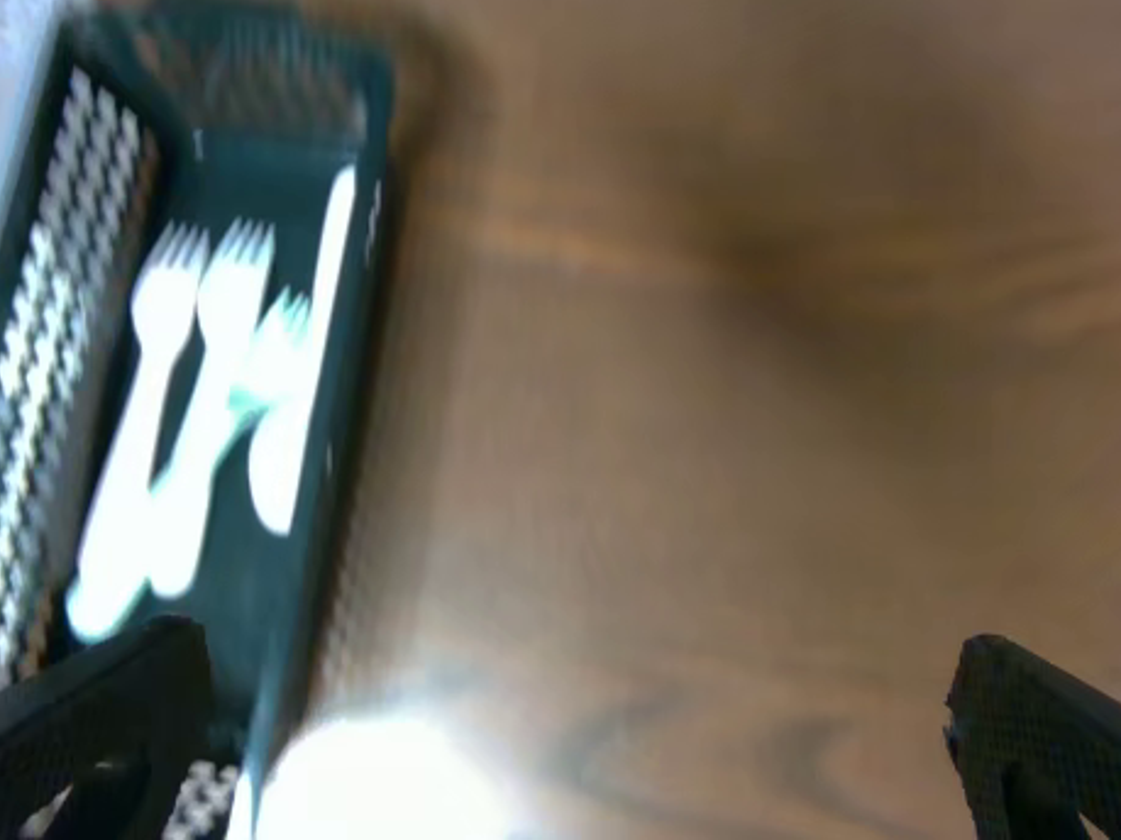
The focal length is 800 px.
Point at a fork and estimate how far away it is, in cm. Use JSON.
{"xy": [274, 355], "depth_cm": 34.6}
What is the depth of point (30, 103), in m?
0.273
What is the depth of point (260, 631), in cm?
33.3
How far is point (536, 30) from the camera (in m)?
0.380
